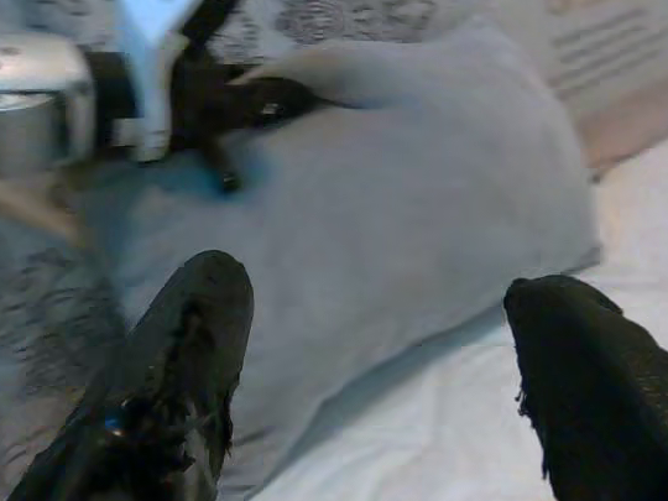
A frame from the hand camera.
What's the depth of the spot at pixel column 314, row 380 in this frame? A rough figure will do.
30 cm
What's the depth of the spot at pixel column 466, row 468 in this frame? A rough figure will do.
30 cm
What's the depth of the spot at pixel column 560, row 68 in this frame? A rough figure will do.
56 cm
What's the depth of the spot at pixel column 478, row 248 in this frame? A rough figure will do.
34 cm
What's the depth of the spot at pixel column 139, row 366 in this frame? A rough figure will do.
6 cm
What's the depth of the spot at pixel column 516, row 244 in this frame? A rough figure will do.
37 cm
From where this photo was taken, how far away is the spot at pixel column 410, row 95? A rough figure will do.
33 cm
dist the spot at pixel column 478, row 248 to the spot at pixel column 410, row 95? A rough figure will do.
11 cm
